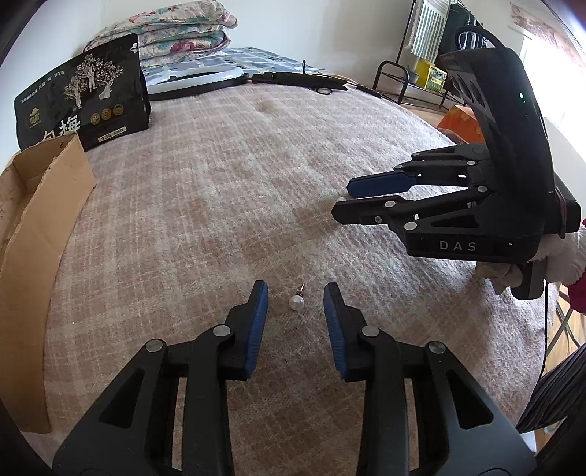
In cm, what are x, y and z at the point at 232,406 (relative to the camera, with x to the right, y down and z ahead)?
(-3.1, 9.0, 8.6)

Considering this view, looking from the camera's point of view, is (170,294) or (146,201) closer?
(170,294)

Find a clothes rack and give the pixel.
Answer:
[401, 78]

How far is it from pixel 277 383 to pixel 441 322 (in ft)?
0.39

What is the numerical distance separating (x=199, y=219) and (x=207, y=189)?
3.2 cm

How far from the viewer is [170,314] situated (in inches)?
4.36

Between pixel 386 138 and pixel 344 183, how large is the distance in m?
0.16

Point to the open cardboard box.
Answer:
(44, 205)

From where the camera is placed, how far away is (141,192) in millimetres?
167

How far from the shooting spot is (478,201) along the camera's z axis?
98 millimetres

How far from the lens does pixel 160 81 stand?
15.38 inches

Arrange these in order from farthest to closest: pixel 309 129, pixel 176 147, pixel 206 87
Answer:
pixel 206 87 → pixel 309 129 → pixel 176 147

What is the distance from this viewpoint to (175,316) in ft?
0.36

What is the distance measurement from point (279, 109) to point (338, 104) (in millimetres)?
129

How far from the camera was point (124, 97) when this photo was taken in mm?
194

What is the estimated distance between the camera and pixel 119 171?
0.596 feet

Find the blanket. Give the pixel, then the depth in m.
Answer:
[227,190], 0.179 m

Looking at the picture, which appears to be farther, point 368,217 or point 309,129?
point 309,129

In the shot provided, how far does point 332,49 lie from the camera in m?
1.40

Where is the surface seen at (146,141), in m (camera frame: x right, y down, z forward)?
(-0.182, -0.111, 0.221)
